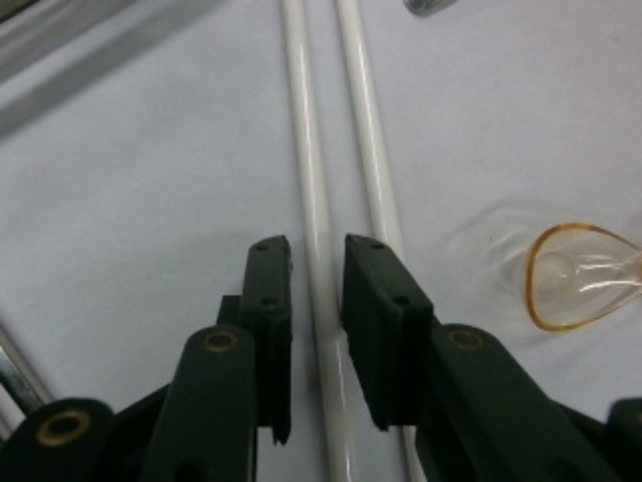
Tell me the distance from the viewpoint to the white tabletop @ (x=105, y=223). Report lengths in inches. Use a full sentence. From the lens, the white tabletop @ (x=105, y=223) is about 4.3 inches away.
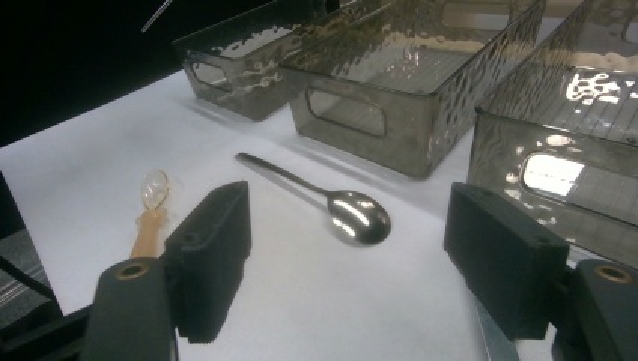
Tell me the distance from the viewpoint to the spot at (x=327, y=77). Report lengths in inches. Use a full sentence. From the lens, the spot at (x=327, y=77) is about 10.4 inches away.
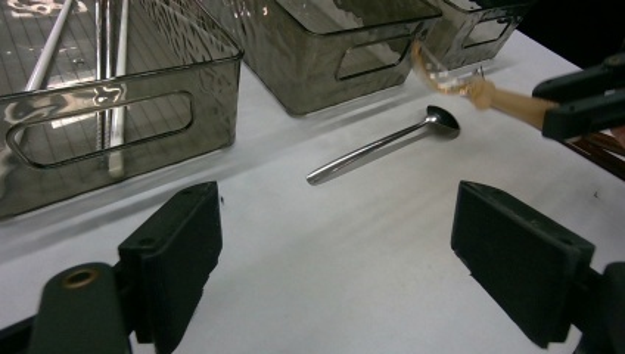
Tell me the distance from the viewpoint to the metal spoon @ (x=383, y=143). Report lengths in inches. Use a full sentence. From the lens, the metal spoon @ (x=383, y=143) is about 10.7 inches away.
